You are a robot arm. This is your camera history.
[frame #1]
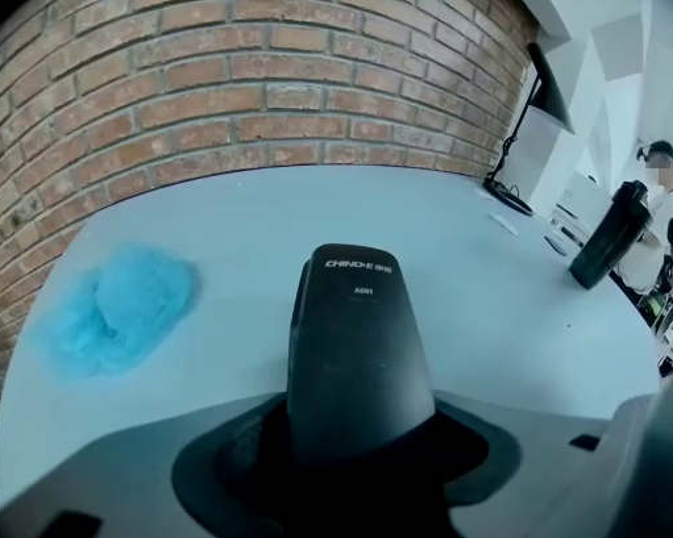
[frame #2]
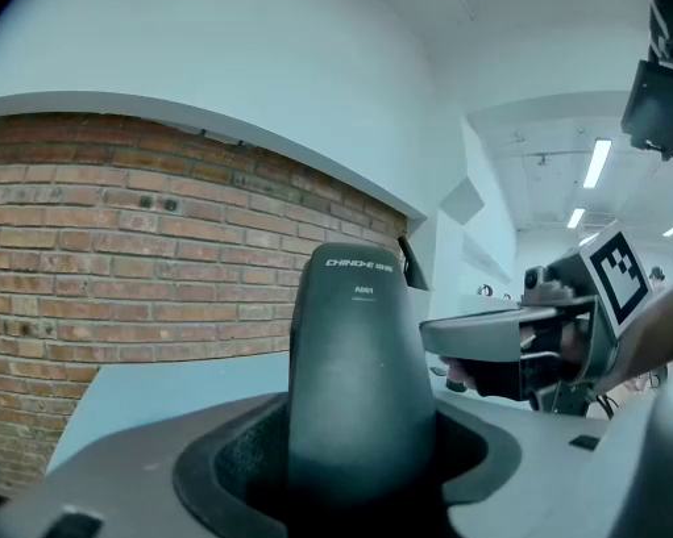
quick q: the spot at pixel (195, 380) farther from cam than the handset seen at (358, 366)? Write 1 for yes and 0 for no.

1

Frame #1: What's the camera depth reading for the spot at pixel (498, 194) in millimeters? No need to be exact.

464 millimetres

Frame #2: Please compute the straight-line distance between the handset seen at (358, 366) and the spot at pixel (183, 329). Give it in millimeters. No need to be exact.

608 millimetres

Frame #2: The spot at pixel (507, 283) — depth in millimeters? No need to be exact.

3696 millimetres

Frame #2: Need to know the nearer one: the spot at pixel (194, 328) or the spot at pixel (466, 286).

The spot at pixel (194, 328)

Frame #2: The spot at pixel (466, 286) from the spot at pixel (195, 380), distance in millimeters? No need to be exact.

2338 millimetres

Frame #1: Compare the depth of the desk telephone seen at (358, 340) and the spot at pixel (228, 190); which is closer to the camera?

The desk telephone seen at (358, 340)

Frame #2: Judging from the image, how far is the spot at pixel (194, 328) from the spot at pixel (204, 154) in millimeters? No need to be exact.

501 millimetres

